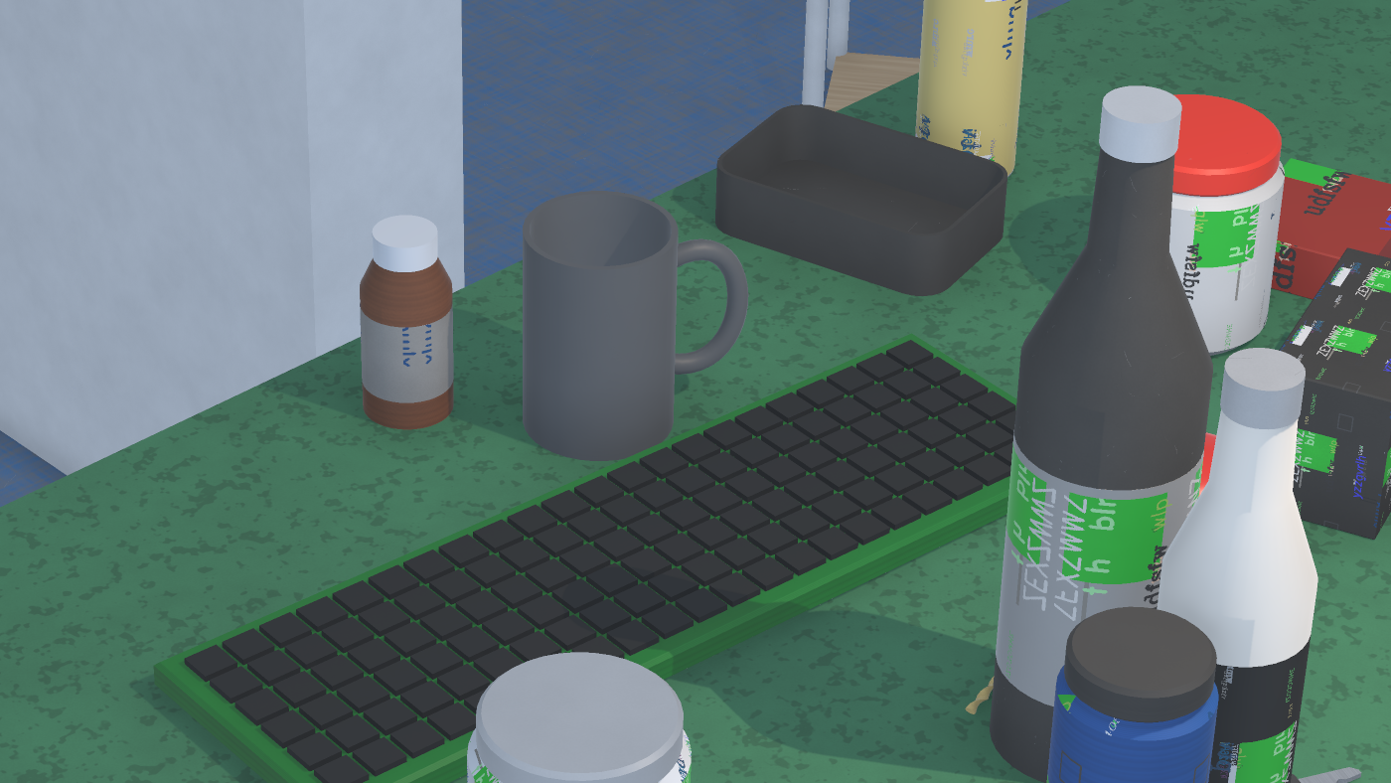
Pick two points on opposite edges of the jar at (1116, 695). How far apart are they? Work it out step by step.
Real size ≈ 6.0 cm
Edge pixels: (1055, 695), (1217, 695)
Size in pixels = 1217 - 1055 = 162 px
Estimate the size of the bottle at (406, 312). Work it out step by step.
Real size ≈ 10.2 cm
Edge pixels: (405, 215), (408, 428)
Size in pixels = sqrt((408 - 405)^2 + (428 - 215)^2) = 213 px
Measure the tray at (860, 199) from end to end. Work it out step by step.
Real size ≈ 14.8 cm
Edge pixels: (720, 156), (997, 242)
Size in pixels = sqrt((997 - 720)^2 + (242 - 156)^2) = 290 px
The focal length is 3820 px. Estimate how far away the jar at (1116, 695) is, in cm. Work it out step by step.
Depth = focal length * real size / size in pixels = 3820 * 6.0 / 162 = 141.5 cm
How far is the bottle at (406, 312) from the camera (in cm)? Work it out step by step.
Depth = focal length * real size / size in pixels = 3820 * 10.2 / 213 = 182.9 cm
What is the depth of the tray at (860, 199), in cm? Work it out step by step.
Depth = focal length * real size / size in pixels = 3820 * 14.8 / 290 = 195.0 cm
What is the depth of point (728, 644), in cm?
164.9
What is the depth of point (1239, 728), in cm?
147.5
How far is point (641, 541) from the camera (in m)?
1.70
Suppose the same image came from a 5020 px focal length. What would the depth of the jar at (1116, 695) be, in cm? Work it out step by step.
Depth = focal length * real size / size in pixels = 5020 * 6.0 / 162 = 185.9 cm
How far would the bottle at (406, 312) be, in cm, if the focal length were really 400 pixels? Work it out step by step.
Depth = focal length * real size / size in pixels = 400 * 10.2 / 213 = 19.2 cm
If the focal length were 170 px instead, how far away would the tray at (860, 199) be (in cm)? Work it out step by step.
Depth = focal length * real size / size in pixels = 170 * 14.8 / 290 = 8.7 cm
